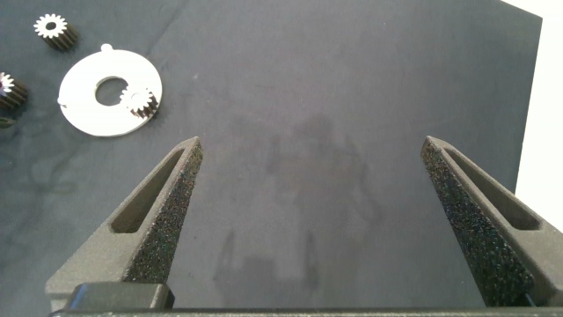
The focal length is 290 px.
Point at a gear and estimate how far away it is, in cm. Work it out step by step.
Position in the image: (55, 31)
Edge pixels: (46, 41), (65, 22)
Size in the image = sqrt((65 - 46)^2 + (41 - 22)^2) = 27 px
Actual size ≈ 4.0 cm
Distance = focal length * actual size / size in the image = 290 * 4.0 / 27 = 43.0 cm
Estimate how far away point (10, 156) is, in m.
0.384
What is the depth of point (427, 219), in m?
0.416
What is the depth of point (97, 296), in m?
0.062
